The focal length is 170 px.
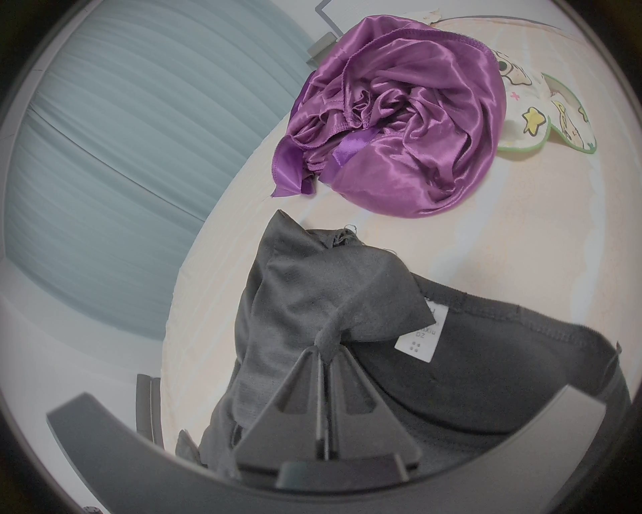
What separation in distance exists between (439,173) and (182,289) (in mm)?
865

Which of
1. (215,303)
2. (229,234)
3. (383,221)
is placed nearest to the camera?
(383,221)

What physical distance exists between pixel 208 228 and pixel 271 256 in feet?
2.421

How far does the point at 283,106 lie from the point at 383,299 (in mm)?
1548

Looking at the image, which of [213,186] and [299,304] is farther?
[213,186]

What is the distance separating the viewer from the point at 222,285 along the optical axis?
0.937ft

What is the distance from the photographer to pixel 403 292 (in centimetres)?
8.6

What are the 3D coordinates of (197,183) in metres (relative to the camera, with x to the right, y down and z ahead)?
(-0.912, -0.546, 1.055)

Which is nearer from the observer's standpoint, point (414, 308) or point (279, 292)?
point (414, 308)

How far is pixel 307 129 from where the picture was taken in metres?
0.172

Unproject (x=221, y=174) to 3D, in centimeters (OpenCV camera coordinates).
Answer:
(-74.3, -62.0, 111.4)

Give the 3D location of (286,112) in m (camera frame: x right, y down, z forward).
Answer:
(-0.261, -1.120, 1.084)

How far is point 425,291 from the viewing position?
3.39 inches

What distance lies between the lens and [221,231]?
465 millimetres

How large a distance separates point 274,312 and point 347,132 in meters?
0.172

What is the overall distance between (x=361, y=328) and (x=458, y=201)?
0.097 m

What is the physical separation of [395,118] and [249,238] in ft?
0.863

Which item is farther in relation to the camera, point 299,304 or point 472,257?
point 299,304

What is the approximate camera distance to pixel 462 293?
74 millimetres

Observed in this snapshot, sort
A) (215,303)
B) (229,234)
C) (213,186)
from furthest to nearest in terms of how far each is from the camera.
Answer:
1. (213,186)
2. (229,234)
3. (215,303)

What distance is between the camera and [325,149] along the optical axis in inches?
6.30

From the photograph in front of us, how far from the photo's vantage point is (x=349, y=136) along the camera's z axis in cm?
12.9

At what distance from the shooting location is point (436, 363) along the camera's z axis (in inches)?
2.59
